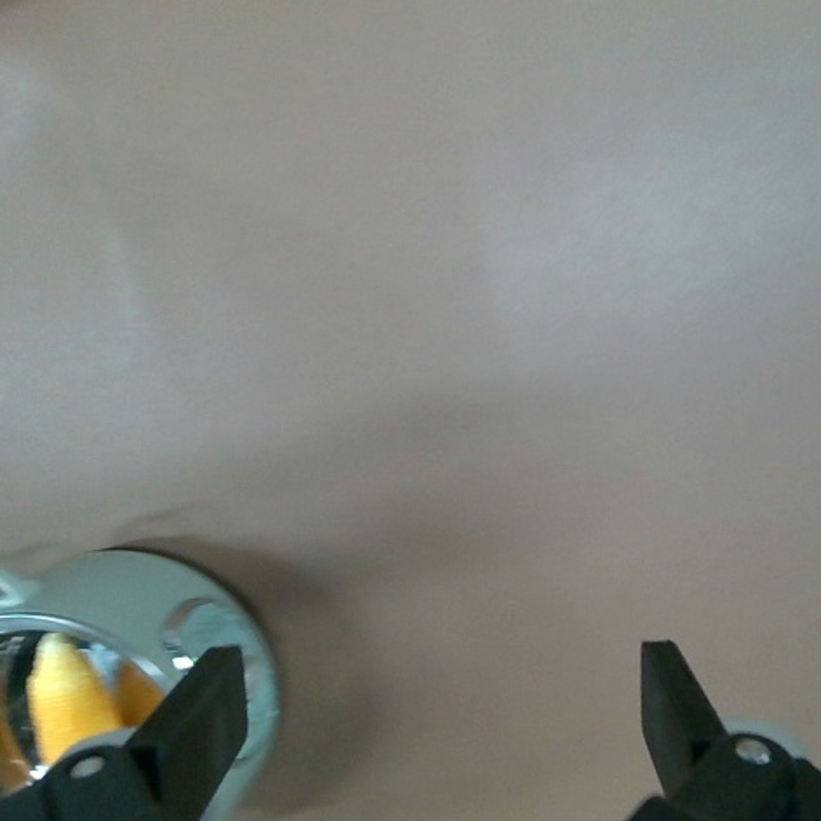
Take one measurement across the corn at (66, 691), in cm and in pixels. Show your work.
Physical size ~ 5.4 cm
Edges: (30, 710), (98, 675)
Apparent size = sqrt((98 - 30)**2 + (710 - 675)**2) = 76 px
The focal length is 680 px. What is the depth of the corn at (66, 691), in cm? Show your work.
Depth = focal length * physical size / apparent size = 680 * 5.4 / 76 = 48.3 cm
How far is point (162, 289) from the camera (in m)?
0.536
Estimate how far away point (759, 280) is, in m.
0.508
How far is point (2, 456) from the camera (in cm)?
56.2
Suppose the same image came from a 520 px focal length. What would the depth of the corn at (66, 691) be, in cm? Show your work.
Depth = focal length * physical size / apparent size = 520 * 5.4 / 76 = 36.9 cm
